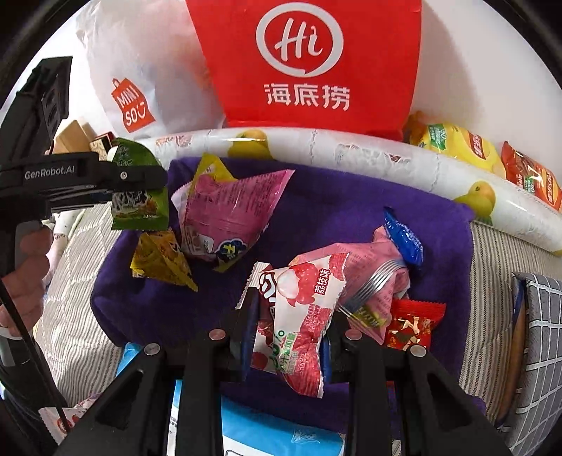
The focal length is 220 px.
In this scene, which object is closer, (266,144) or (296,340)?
(296,340)

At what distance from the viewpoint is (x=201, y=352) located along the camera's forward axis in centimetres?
6.6

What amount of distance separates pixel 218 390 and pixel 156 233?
0.142 meters

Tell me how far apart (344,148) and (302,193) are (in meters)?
0.063

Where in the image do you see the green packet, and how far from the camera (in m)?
[138, 207], 0.140 m

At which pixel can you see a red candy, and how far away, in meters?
(410, 325), 0.121 meters

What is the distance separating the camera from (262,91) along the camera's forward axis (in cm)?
20.2

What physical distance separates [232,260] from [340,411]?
14.7cm

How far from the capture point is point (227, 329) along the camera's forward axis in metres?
0.082

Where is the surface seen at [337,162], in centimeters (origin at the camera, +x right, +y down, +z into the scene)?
(4.9, -7.1, 19.2)

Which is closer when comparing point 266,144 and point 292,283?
point 292,283

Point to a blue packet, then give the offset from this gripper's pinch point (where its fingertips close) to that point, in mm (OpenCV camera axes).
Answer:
(404, 239), offset (88, -36, 15)

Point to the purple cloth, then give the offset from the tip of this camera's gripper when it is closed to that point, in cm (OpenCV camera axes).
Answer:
[333, 210], offset (4.6, -6.4, 7.9)

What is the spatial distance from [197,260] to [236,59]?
21.7 cm

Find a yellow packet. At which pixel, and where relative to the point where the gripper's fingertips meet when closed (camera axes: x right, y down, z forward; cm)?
(159, 259), offset (-10.5, -1.9, 2.8)

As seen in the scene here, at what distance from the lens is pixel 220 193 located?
15.7 cm

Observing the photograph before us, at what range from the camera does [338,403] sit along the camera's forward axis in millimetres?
120

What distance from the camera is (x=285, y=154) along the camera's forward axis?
0.203 m

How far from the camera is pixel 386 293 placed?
11.4 cm

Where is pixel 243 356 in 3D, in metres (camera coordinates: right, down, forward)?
(-0.016, 0.045, 0.072)

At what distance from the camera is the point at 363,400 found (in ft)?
0.150

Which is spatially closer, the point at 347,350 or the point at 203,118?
the point at 347,350

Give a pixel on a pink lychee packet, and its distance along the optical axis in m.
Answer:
(301, 308), 0.092 m
